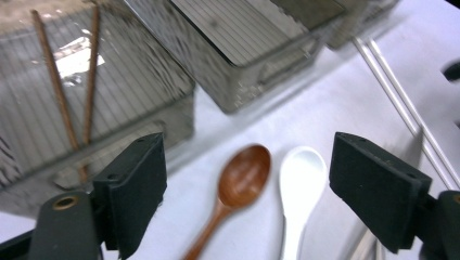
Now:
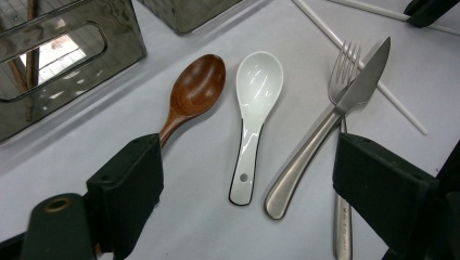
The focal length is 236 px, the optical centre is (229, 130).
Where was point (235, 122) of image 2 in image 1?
[277, 216]
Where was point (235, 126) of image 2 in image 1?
[277, 220]
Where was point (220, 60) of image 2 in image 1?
[266, 151]
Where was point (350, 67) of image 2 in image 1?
hidden
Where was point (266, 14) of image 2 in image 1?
[307, 97]
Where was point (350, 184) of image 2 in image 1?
on the gripper
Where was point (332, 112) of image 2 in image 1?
hidden
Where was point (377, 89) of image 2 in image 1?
hidden
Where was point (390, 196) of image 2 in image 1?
on the gripper
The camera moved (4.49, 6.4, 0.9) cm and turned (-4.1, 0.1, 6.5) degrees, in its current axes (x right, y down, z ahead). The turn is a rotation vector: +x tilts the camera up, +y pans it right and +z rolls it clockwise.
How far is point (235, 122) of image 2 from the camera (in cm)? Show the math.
In image 1: (277, 216)
Lens distortion: small
Without the rotation = (277, 216) rotated by (4.1, -0.1, -6.5) degrees = (284, 192)
Shift in y = 192 − 122 = 70 px
Pixels from centre = 192 − 130 = 62 px
Depth = (focal length × move down − pixels from centre × move ahead) / shift = (236 × 6.4 − 62 × 0.9) / 70 = (1510.4 − 55.8) / 70 = 1454.6 / 70 = 20.8 cm
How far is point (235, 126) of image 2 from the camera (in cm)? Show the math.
In image 1: (277, 220)
Lens distortion: small
Without the rotation = (277, 220) rotated by (4.1, -0.1, -6.5) degrees = (284, 195)
Shift in y = 195 − 126 = 69 px
Pixels from centre = 195 − 130 = 65 px
Depth = (focal length × move down − pixels from centre × move ahead) / shift = (236 × 6.4 − 65 × 0.9) / 69 = (1510.4 − 58.5) / 69 = 1451.9 / 69 = 21.0 cm
